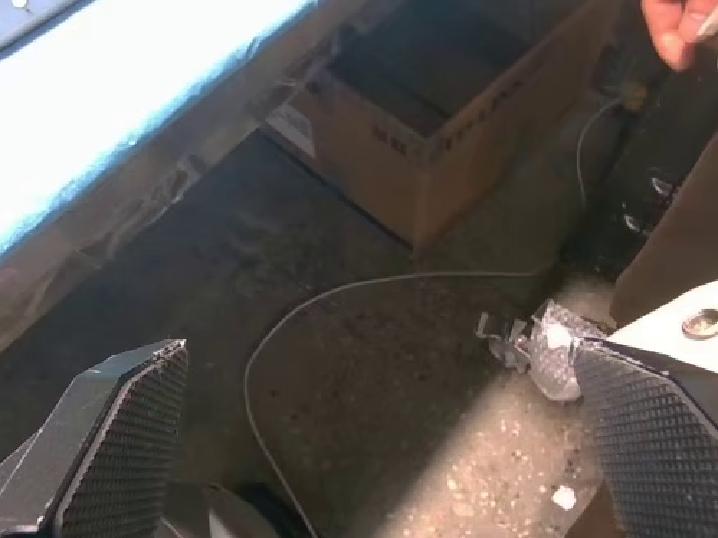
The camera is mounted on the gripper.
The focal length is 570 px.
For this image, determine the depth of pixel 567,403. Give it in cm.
86.4 cm
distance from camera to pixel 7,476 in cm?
6.1 cm
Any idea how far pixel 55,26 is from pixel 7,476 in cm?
22.9 cm
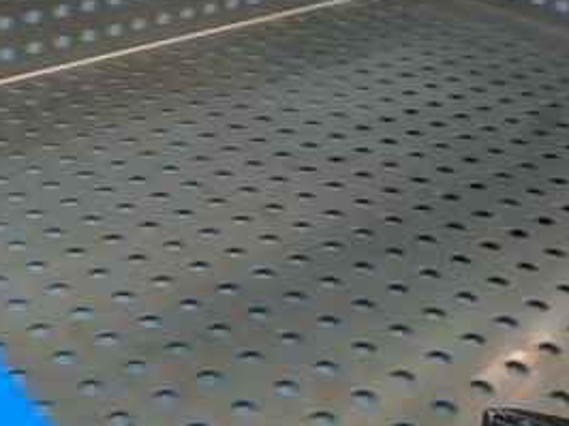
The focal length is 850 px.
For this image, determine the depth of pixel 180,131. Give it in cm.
38.3 cm
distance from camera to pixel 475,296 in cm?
30.9 cm
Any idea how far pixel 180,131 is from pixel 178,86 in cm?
4.7 cm
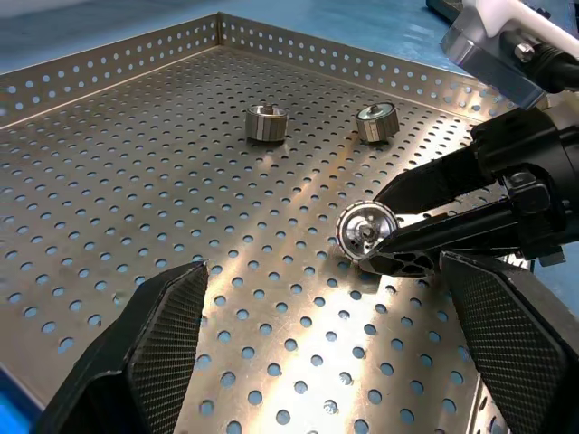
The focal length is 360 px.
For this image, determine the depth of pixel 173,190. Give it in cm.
25.7 cm
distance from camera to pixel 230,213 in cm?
24.3 cm
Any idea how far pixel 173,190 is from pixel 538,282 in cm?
22.9 cm
